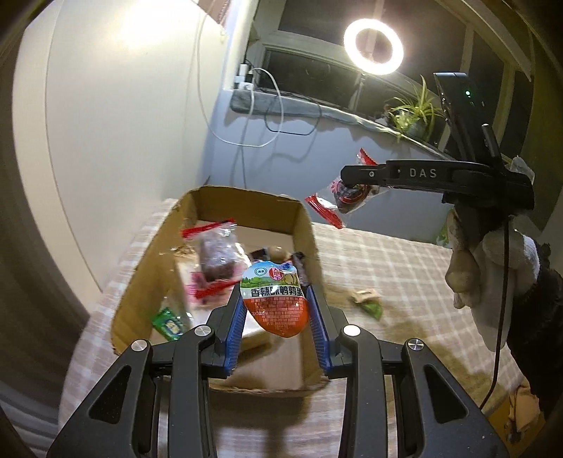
Q: Consider two statements: the egg-shaped orange snack packet at (x=274, y=299) is to the right of the small green packet at (x=167, y=322), and the egg-shaped orange snack packet at (x=274, y=299) is to the left of the small green packet at (x=167, y=322). Which statement holds, the first claim or the second claim?
a) the second claim
b) the first claim
A: b) the first claim
Q: Under the convention that brightness falls off with distance from the lens in a depth image, which object shows up more dimly, the egg-shaped orange snack packet at (x=274, y=299) or the small green packet at (x=167, y=322)?
a) the small green packet
b) the egg-shaped orange snack packet
A: a) the small green packet
Q: With x set to the small green packet at (x=167, y=322)'s center column, would img[:, x:] contain the egg-shaped orange snack packet at (x=274, y=299)'s center?
a) yes
b) no
A: a) yes
Q: Suppose one were moved onto the camera's line of sight to the other, both keeping their distances. Which of the small green packet at (x=167, y=322) or the egg-shaped orange snack packet at (x=274, y=299) would do the blocking?
a) the egg-shaped orange snack packet
b) the small green packet
A: a) the egg-shaped orange snack packet
